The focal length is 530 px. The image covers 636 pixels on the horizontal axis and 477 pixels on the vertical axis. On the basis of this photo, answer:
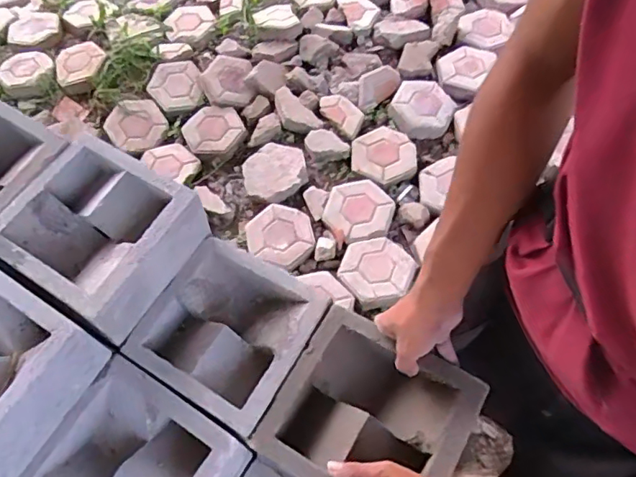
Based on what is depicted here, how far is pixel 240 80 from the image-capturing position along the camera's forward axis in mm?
1812

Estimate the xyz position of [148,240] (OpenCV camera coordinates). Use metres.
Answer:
(-0.205, 0.002, 0.613)

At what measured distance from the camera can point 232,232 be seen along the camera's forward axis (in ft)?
5.405

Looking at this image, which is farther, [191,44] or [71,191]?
[191,44]

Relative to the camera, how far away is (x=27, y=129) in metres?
0.693

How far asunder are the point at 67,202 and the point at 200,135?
3.680 feet

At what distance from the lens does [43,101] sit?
5.670 feet

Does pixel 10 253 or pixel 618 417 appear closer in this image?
pixel 618 417

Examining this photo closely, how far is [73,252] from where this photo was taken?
0.662 metres

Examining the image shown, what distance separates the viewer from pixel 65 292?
57.7cm

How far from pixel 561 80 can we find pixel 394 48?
63.67 inches

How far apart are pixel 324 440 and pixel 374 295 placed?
0.887m

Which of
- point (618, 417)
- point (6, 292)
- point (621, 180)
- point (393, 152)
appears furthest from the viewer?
point (393, 152)

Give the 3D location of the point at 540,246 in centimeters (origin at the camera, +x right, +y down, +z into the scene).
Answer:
(19.4, 0.6, 49.3)

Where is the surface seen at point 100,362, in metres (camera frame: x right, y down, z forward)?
(-0.268, 0.150, 0.623)

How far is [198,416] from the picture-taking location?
604 mm

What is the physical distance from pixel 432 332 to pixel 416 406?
10.3 centimetres

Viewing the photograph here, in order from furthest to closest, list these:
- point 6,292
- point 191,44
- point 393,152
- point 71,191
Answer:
point 191,44, point 393,152, point 71,191, point 6,292

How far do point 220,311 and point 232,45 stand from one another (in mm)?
1437

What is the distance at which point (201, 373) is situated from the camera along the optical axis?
0.630 metres

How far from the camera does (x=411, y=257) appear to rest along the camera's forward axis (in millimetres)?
1559

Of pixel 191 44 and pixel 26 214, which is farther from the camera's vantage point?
pixel 191 44

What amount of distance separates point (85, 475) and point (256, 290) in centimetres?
31.1
